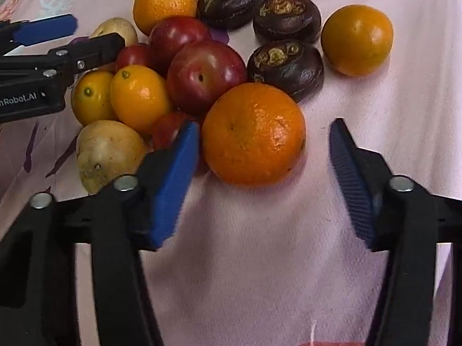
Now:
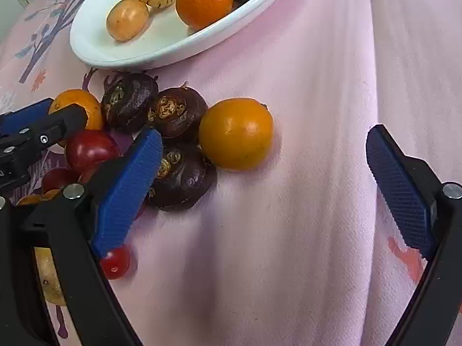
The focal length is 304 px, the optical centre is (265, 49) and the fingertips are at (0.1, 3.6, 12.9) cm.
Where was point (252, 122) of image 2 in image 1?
[379, 28]
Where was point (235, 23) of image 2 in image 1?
out of view
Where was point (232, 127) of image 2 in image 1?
[360, 28]
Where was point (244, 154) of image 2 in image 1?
[367, 55]
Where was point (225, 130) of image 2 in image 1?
[353, 29]
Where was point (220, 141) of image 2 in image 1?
[350, 36]
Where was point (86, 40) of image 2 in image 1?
out of view
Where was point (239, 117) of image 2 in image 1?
[367, 21]
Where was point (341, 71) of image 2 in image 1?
[443, 16]
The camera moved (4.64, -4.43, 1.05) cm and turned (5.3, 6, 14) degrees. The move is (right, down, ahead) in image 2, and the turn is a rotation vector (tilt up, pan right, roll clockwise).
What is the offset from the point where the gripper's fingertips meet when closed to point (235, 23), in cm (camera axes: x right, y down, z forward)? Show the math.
Match in image 1: out of view, so can't triangulate
Estimated depth ≈ 19.9 cm
Right of the camera = (x - centre x) × depth / focal length = (235 - 265) × 19.9 / 304 = -2.0 cm
Down from the camera = (y - centre y) × depth / focal length = (23 - 49) × 19.9 / 304 = -1.7 cm
From the fingertips = (right, down, depth) - fingertips = (-2.0, -1.7, 19.9) - (0.1, 3.6, 12.9) = (-2.1, -5.3, 7.0) cm
Between the fingers? no
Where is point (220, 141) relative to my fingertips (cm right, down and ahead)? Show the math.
Match in image 1: (350, 36)
Lens distortion: small
Without the rotation = (350, 36) rotated by (-5.3, -6, -14) degrees = (315, 48)
Shift in x = 315 - 220 = 95 px
Pixels from centre = 315 - 265 = 50 px
Depth = (focal length × move right - pixels from centre × move ahead) / shift = (304 × 4.64 - 50 × 1.05) / 95 = (1410.56 - 52.5) / 95 = 1358.06 / 95 = 14.3 cm
Right of the camera ≈ -2.2 cm
Down from the camera ≈ 4.5 cm
From the fingertips = (right, down, depth) - fingertips = (-2.2, 4.5, 14.3) - (0.1, 3.6, 12.9) = (-2.3, 0.9, 1.4) cm
Between the fingers? maybe
